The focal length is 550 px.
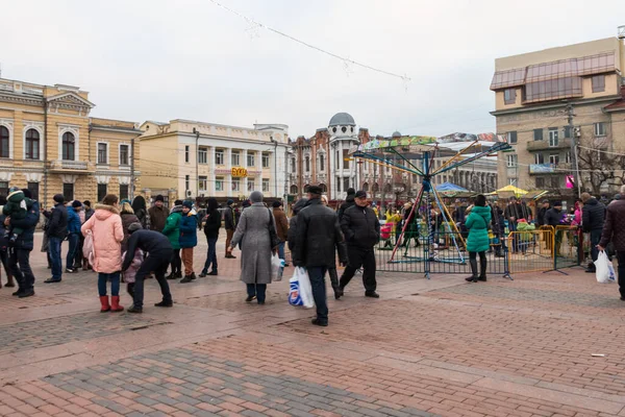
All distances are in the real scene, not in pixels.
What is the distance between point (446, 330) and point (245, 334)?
2.51m

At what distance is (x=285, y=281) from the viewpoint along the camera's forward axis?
11.6 meters

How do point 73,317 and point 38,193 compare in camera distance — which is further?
point 38,193

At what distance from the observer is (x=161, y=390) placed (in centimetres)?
462

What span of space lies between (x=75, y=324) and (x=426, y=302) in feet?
17.2

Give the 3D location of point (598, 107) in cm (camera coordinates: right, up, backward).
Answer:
(2777, 976, -5334)

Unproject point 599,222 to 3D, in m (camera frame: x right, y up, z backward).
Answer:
(6.42, -0.31, -12.30)

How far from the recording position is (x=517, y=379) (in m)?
4.93

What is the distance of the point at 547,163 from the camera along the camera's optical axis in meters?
56.3

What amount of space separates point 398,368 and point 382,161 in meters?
11.6

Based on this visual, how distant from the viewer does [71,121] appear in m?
49.4

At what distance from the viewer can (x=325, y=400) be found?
4.38 metres

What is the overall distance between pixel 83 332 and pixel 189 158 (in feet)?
175

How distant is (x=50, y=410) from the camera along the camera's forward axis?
13.6 feet

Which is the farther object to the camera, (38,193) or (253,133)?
(253,133)

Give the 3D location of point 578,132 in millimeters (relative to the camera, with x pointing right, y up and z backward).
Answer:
(25257, 7167, -52125)

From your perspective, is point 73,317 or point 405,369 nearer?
point 405,369

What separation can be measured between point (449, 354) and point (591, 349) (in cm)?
163

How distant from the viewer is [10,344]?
6090 millimetres

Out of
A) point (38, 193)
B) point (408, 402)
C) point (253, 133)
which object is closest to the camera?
point (408, 402)

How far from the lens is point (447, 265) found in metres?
14.4

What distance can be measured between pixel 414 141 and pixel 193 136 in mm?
48484

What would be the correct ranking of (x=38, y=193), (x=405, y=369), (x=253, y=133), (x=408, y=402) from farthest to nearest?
(x=253, y=133)
(x=38, y=193)
(x=405, y=369)
(x=408, y=402)
